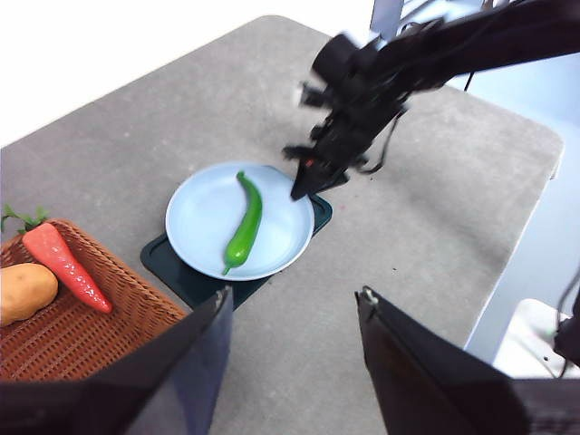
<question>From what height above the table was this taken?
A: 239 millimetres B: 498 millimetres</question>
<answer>B</answer>
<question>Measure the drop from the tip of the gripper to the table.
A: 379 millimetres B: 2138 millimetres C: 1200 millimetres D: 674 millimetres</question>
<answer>A</answer>
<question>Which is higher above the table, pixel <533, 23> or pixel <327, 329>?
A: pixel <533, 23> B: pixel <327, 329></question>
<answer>A</answer>
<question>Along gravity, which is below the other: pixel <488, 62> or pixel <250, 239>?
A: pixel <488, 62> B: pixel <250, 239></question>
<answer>B</answer>
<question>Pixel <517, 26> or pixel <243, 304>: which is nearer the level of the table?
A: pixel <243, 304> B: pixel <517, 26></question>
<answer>A</answer>
